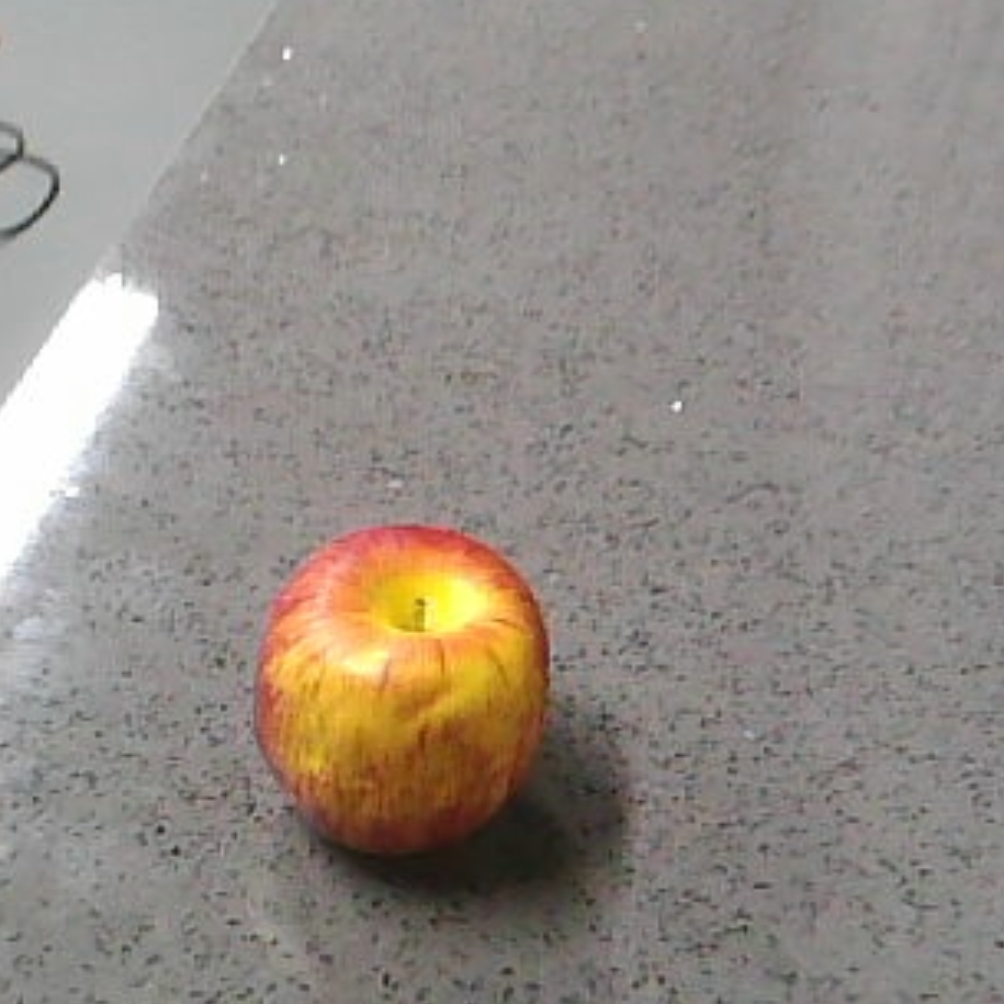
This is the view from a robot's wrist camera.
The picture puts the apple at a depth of 37.9 cm.
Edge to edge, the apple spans 6.9 cm.
